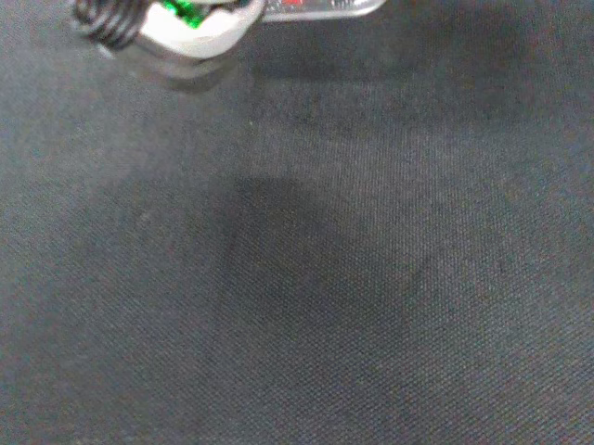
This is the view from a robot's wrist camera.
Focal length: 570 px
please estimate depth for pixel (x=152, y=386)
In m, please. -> 0.12
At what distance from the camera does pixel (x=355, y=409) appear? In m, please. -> 0.11
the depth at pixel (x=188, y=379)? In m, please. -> 0.12
